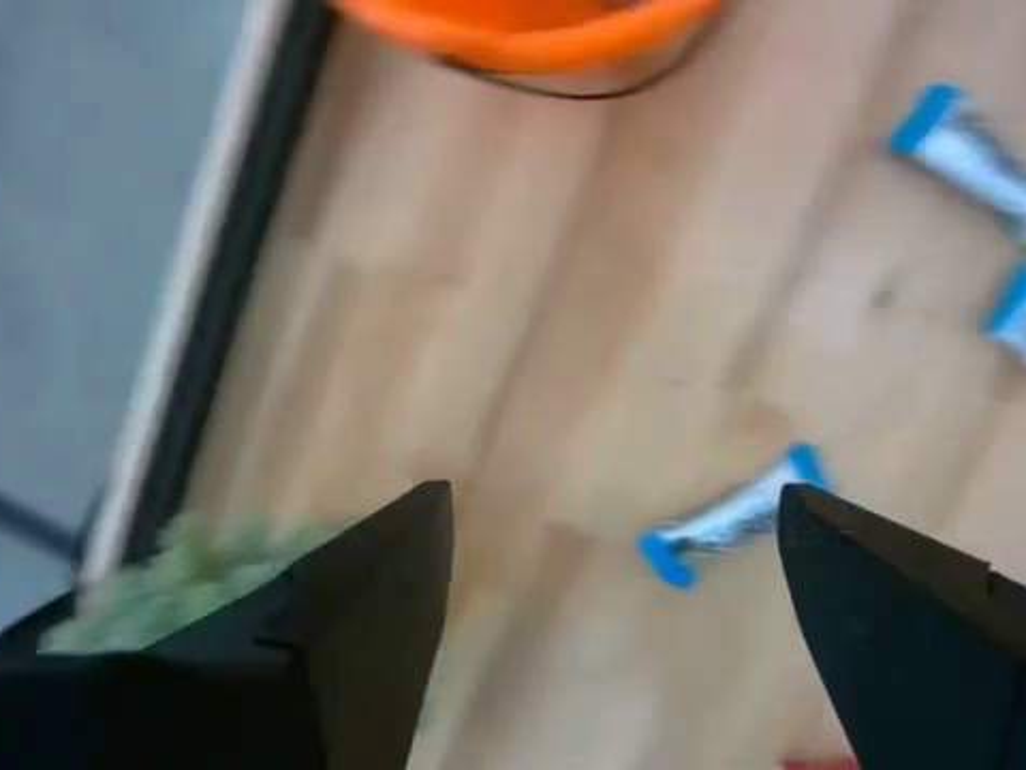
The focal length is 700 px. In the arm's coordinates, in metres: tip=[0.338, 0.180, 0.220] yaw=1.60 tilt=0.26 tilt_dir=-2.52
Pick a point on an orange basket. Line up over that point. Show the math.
Orange basket: pixel (499, 35)
Spot straight below the gripper: (648, 368)
Error right in the picture ~ -0.037 m
Error up in the picture ~ 0.101 m
Picture right, in the arm's axes = (cos(yaw), sin(yaw)) = (cos(1.60), sin(1.60)) = (-0.029, 1.000)
Picture up, in the arm's axes = (-sin(yaw), cos(yaw)) = (-1.000, -0.029)
Move = error right * picture right + error up * picture up = -0.037 * (-0.029, 1.000) + 0.101 * (-1.000, -0.029) = (-0.100, -0.040) m
Target = tip + move = (0.338, 0.180) + (-0.100, -0.040) = (0.238, 0.140) m
Length of the move = sqrt((-0.100)**2 + (-0.040)**2) = 0.108 m
Lined up before moving (within 0.02 m)? 0.108 >= 0.02, so no
